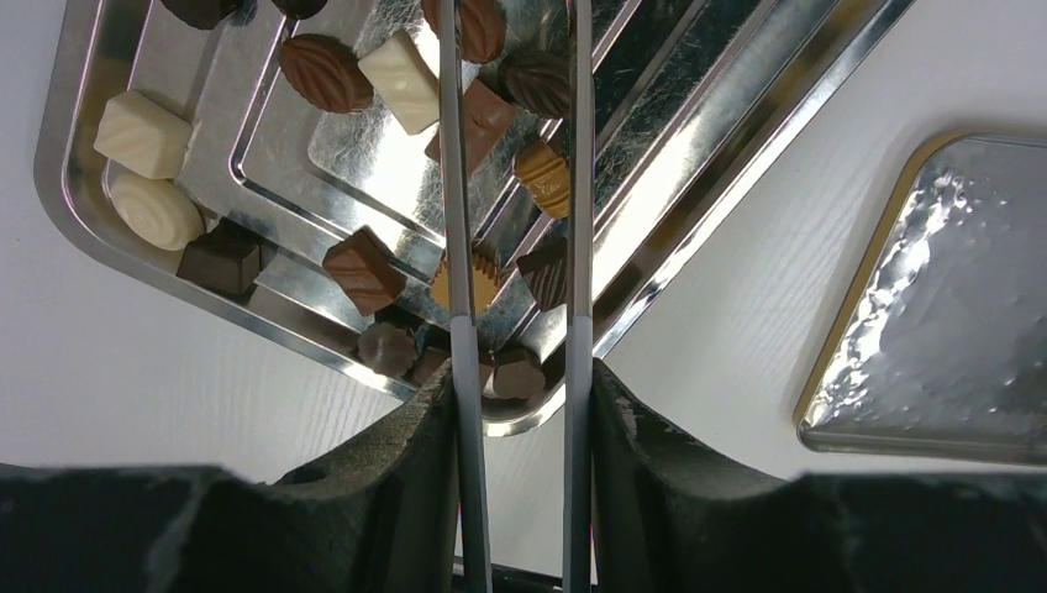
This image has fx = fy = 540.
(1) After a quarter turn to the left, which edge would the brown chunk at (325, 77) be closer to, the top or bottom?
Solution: Bottom.
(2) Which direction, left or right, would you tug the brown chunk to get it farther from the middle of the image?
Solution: Left.
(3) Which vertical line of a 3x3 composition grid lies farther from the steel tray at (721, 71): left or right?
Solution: Left.
